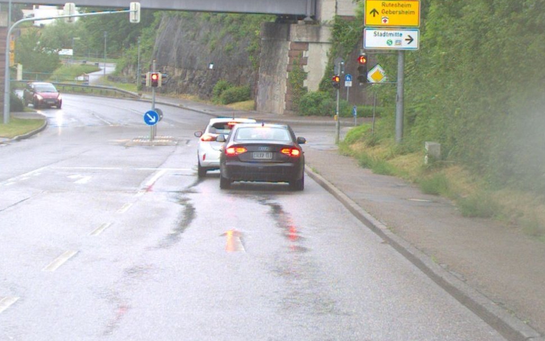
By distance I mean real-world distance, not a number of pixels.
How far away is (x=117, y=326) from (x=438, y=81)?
4052cm

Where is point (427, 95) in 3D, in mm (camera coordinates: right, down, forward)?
(4587, -2206, 57012)

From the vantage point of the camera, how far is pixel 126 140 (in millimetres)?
75291

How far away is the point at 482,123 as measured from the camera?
42515mm

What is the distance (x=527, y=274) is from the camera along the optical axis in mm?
19592

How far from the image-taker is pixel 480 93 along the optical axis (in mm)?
42555

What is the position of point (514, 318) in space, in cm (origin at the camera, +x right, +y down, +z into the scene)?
(179, 109, 1427)

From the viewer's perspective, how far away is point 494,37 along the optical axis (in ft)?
131

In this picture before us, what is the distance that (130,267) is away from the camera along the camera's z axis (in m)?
19.7

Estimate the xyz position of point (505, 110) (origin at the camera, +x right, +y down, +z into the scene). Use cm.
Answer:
(472, -122, 3902)

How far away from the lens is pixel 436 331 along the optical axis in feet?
46.8

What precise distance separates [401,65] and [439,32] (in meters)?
10.7

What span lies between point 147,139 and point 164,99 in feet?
5.66

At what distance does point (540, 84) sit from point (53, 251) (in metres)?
15.2

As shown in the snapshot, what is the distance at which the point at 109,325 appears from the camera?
561 inches

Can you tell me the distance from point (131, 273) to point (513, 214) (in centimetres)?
1200

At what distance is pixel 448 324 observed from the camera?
14767 mm
